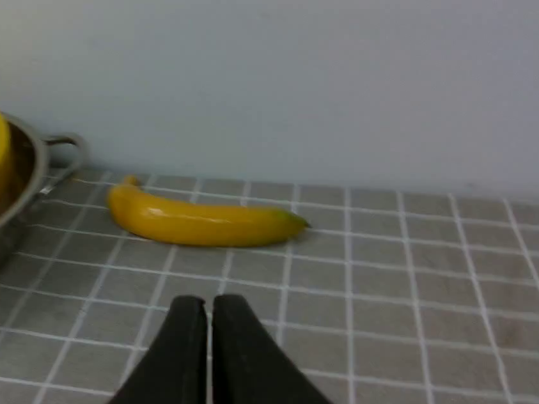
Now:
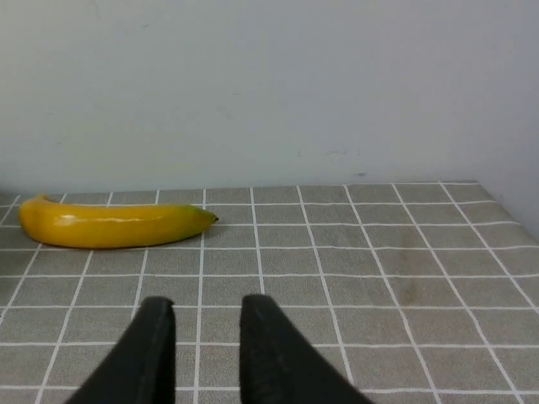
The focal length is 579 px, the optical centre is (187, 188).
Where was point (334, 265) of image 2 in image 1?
[430, 292]
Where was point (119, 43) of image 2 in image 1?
[221, 28]
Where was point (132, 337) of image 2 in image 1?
on the gripper
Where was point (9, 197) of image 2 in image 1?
[98, 172]
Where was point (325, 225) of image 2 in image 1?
[425, 242]
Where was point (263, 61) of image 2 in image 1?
[376, 57]
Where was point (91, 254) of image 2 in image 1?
[174, 249]
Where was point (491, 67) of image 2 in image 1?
out of view
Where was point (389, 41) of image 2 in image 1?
[524, 45]
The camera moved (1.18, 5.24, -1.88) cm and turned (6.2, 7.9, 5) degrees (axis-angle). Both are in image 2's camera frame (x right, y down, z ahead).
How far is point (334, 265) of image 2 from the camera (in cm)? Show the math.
In image 1: (430, 292)
Lens distortion: small
With the camera's turn undone = (430, 292) rotated by (-6.2, -7.9, -5) degrees = (356, 334)
Disparity in y = 334 - 265 = 69 px
Pixels from centre = 334 - 188 = 146 px
Depth = (focal length · move down - pixels from centre · move ahead) / disparity = (579 · 5.24 - 146 · (-1.88)) / 69 = (3033.96 - (-274.48)) / 69 = 3308.44 / 69 = 47.9 cm
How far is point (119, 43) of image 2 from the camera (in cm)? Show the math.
In image 1: (221, 28)
Lens distortion: small
With the camera's turn undone = (221, 28) rotated by (-6.2, -7.9, -5) degrees = (130, 95)
Disparity in y = 95 - 43 = 52 px
Pixels from centre = 95 - 188 = -93 px
Depth = (focal length · move down - pixels from centre · move ahead) / disparity = (579 · 5.24 - (-93) · (-1.88)) / 52 = (3033.96 - 174.84) / 52 = 2859.12 / 52 = 55.0 cm
